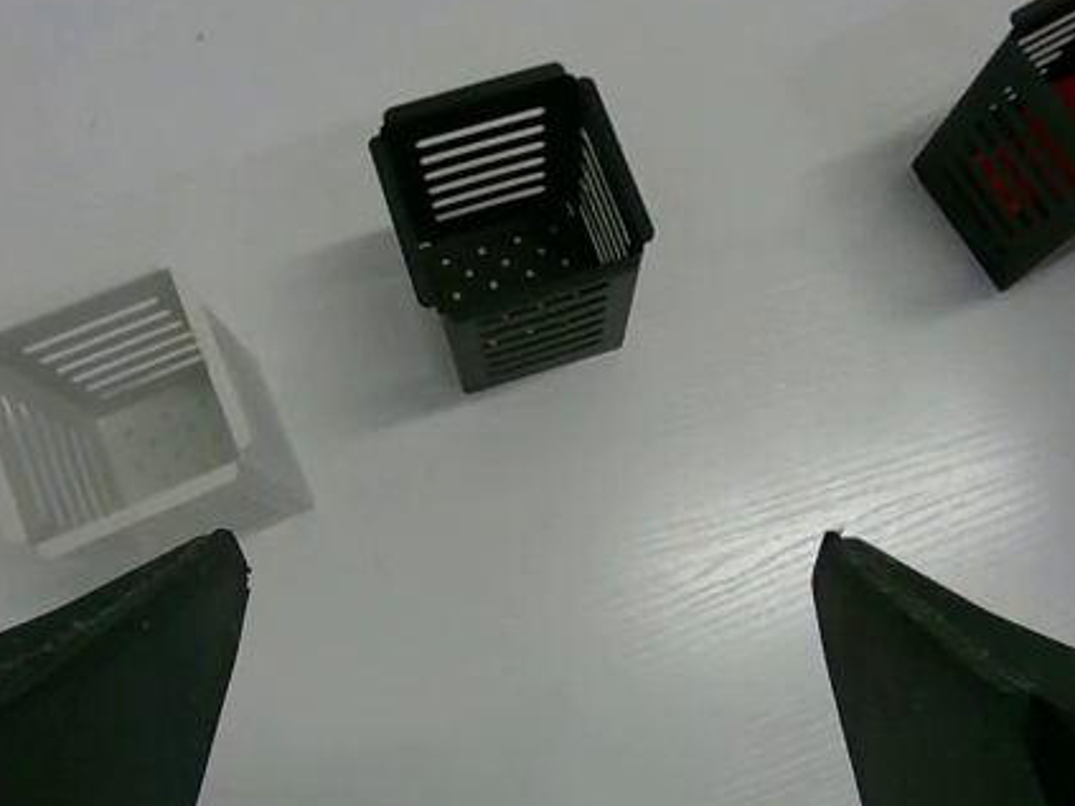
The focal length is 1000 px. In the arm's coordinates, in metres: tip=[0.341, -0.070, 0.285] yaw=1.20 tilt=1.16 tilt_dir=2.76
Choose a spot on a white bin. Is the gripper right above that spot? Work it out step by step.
White bin: pixel (135, 438)
Spot straight below the gripper: (547, 669)
Offset right in the image ≈ -0.179 m
Offset up in the image ≈ 0.099 m
Image right, in the arm's axes = (cos(yaw), sin(yaw)) = (cos(1.20), sin(1.20)) = (0.362, 0.932)
Image up, in the arm's axes = (-sin(yaw), cos(yaw)) = (-0.932, 0.362)
Move = offset right · image right + offset up · image up = -0.179 · (0.362, 0.932) + 0.099 · (-0.932, 0.362) = (-0.157, -0.131) m
New position = tip + move = (0.341, -0.070) + (-0.157, -0.131) = (0.184, -0.201) m
Length of the move = √((-0.157)² + (-0.131)²) = 0.204 m
Lined up (within 0.02 m)? 0.204 ≥ 0.02, so no
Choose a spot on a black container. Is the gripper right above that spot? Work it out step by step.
Black container: pixel (519, 214)
Spot straight below the gripper: (547, 669)
Offset right in the image ≈ -0.012 m
Offset up in the image ≈ 0.201 m
Image right, in the arm's axes = (cos(yaw), sin(yaw)) = (cos(1.20), sin(1.20)) = (0.362, 0.932)
Image up, in the arm's axes = (-sin(yaw), cos(yaw)) = (-0.932, 0.362)
Move = offset right · image right + offset up · image up = -0.012 · (0.362, 0.932) + 0.201 · (-0.932, 0.362) = (-0.192, 0.062) m
New position = tip + move = (0.341, -0.070) + (-0.192, 0.062) = (0.149, -0.008) m
Length of the move = √((-0.192)² + 0.062²) = 0.202 m
Lined up (within 0.02 m)? 0.202 ≥ 0.02, so no
